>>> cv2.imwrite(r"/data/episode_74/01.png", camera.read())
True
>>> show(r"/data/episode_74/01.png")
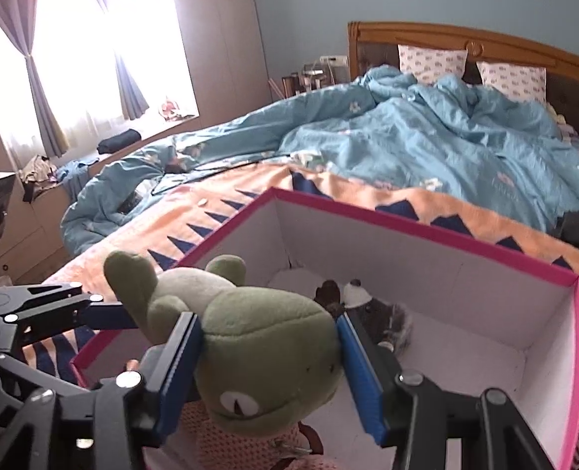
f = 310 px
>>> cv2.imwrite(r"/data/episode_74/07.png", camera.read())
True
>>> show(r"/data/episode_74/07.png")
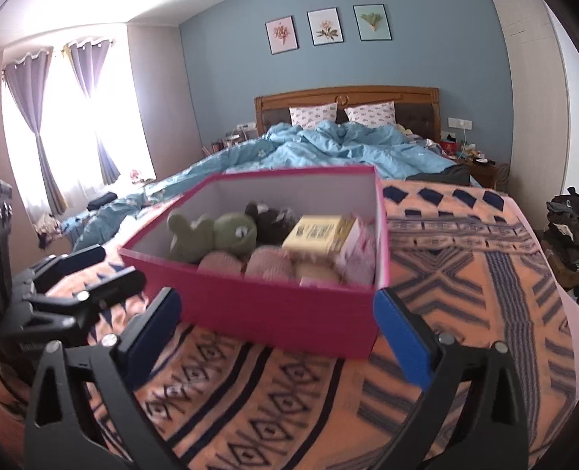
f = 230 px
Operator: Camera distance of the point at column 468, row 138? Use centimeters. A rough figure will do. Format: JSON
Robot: {"result_cm": 150}
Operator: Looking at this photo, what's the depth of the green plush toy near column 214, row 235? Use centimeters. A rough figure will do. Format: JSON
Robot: {"result_cm": 29}
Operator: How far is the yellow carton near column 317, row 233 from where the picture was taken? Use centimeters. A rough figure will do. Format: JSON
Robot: {"result_cm": 26}
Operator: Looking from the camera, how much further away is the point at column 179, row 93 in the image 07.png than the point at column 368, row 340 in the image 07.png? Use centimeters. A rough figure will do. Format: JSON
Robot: {"result_cm": 203}
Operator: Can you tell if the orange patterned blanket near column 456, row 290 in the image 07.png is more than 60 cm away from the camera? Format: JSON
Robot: {"result": false}
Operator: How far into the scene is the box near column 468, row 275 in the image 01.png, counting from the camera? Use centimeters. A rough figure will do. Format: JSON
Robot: {"result_cm": 21}
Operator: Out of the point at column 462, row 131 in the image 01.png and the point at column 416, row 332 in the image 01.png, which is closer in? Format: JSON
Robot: {"result": "point at column 416, row 332 in the image 01.png"}
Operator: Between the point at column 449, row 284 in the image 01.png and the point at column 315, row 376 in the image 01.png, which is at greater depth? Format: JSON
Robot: {"result": "point at column 449, row 284 in the image 01.png"}
